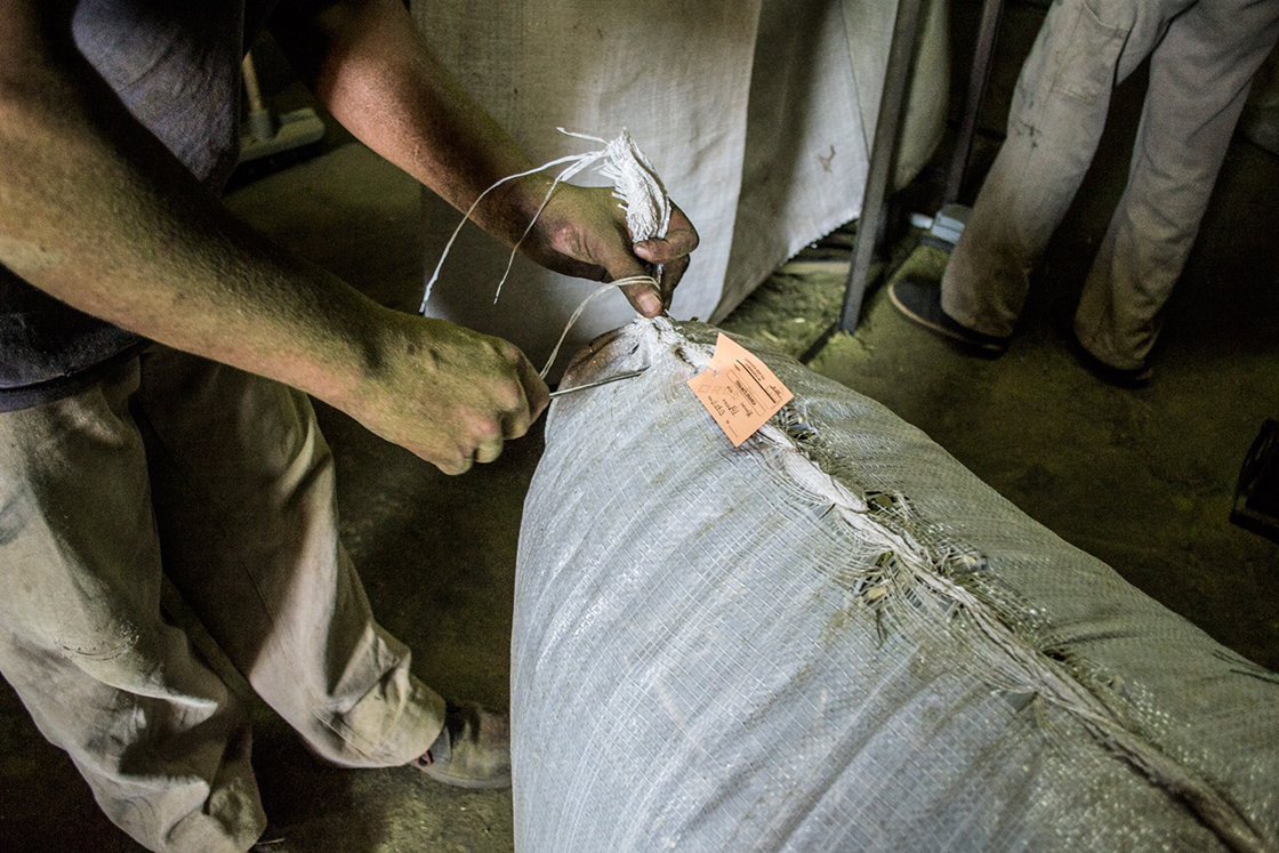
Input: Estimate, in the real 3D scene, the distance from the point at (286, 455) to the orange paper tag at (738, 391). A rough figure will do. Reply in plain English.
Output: Around 37 centimetres, point to point.
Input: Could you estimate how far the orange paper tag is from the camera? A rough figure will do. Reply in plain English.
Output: It's 62 centimetres away.
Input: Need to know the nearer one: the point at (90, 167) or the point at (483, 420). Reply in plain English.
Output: Closer: the point at (90, 167)
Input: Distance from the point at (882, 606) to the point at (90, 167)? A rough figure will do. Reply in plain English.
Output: It's about 42 centimetres.
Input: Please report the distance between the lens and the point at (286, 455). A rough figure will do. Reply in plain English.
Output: About 80 centimetres from the camera.
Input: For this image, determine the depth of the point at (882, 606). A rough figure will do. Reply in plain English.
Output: The point at (882, 606) sits about 53 centimetres away.
